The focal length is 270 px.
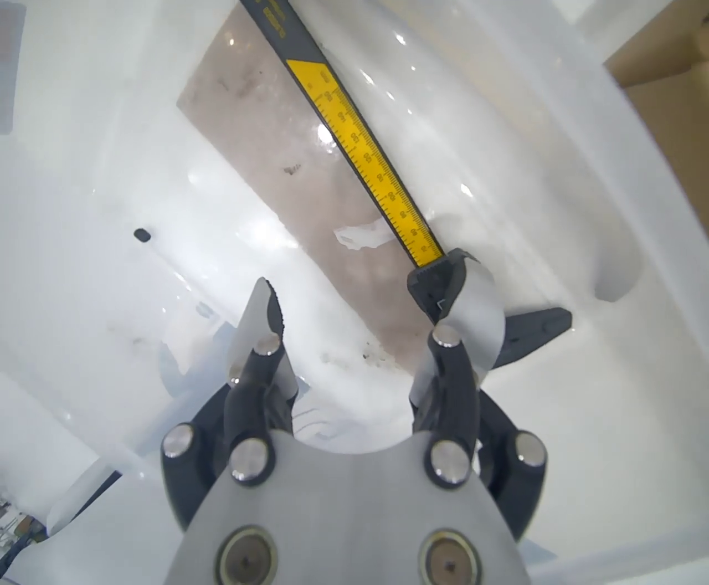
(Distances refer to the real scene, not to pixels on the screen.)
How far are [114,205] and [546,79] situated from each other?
241 mm

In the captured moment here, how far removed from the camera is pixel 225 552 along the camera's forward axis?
43mm

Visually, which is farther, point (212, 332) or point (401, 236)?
point (212, 332)

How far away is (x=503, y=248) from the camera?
125mm

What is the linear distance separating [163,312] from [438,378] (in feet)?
0.69

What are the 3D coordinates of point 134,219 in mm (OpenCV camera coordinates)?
(-142, -41, 165)

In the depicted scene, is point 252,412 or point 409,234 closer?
point 252,412

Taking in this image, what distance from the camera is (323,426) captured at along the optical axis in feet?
0.72

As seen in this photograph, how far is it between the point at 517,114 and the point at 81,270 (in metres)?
0.31

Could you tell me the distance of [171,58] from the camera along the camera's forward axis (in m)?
0.12

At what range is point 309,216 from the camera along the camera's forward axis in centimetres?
14.0

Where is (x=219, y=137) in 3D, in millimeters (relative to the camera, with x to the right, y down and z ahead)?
(-69, -74, 131)

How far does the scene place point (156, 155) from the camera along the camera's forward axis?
14.2 centimetres

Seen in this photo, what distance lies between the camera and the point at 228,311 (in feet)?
0.60

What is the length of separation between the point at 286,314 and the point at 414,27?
0.514 feet

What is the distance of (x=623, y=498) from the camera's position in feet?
0.62

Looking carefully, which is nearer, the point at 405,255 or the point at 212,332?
the point at 405,255

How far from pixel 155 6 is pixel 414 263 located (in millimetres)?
172

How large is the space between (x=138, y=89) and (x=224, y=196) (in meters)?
0.07

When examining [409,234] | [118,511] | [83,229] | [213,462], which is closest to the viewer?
[213,462]

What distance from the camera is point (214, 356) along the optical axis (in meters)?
0.21

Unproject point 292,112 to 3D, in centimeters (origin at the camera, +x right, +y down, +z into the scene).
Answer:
(-2.8, -7.7, 11.8)

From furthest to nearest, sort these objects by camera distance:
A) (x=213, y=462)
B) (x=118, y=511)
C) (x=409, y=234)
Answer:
(x=118, y=511) > (x=409, y=234) > (x=213, y=462)
